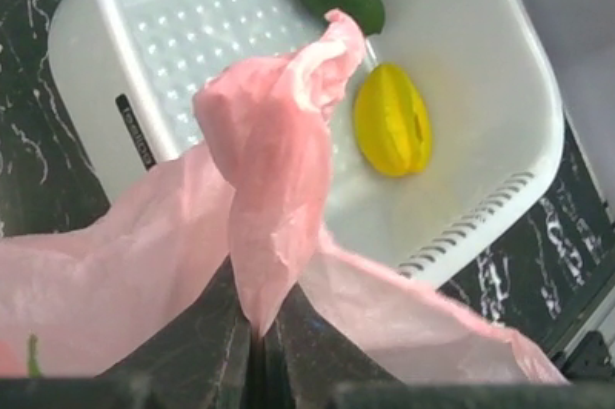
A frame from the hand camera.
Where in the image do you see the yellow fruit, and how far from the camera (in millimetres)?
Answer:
(392, 119), 552 millimetres
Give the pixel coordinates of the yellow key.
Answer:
I don't see a yellow key.
